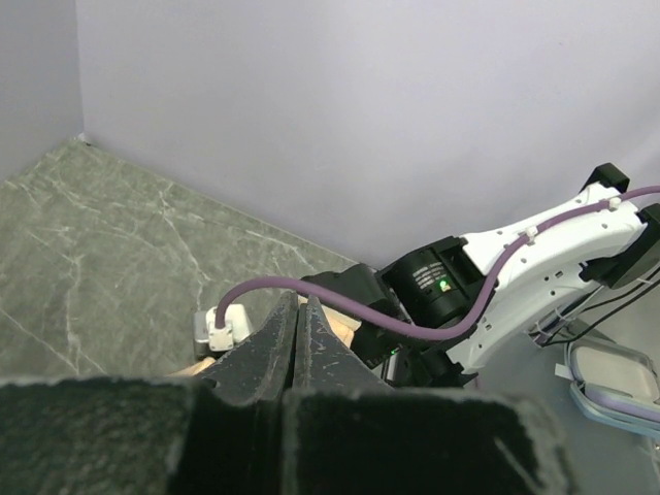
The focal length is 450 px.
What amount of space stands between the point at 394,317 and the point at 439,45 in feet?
1.511

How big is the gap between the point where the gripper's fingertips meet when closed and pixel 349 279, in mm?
190

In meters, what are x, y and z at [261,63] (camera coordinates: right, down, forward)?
(-0.111, -0.296, 0.715)

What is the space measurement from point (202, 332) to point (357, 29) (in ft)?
1.677

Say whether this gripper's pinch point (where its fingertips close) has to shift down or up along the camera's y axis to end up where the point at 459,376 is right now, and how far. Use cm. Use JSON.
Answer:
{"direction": "down", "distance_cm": 15.2}

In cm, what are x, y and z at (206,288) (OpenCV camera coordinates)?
(-20.1, 6.6, 72.2)

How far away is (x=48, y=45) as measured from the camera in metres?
0.704

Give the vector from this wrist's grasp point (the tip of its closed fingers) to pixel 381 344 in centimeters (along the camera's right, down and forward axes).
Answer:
(5.2, 6.3, 22.3)

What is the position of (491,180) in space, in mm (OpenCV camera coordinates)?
(271, -112, 754)

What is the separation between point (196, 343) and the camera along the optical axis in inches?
13.43

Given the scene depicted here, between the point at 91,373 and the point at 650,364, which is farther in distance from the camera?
the point at 650,364

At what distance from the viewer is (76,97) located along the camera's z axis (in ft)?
2.695

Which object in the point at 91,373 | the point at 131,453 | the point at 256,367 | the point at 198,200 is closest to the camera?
the point at 131,453

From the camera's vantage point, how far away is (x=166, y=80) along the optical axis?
0.771m

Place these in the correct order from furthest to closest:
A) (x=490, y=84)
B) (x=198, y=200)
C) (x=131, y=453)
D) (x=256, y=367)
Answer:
(x=198, y=200)
(x=490, y=84)
(x=256, y=367)
(x=131, y=453)

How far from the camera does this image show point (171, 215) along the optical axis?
80.4 centimetres

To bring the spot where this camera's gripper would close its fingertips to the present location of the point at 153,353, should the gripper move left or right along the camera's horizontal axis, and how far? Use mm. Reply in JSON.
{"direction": "left", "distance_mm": 238}

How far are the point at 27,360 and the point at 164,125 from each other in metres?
0.470

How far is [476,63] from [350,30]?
19.1 cm

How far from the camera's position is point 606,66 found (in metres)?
0.615

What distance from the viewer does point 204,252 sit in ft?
2.525

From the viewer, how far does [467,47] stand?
0.636m

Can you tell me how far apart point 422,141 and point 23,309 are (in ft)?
2.111

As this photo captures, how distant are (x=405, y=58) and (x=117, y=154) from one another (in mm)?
597

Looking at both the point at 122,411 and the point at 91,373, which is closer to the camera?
the point at 122,411

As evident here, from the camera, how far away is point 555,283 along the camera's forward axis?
51.1 cm
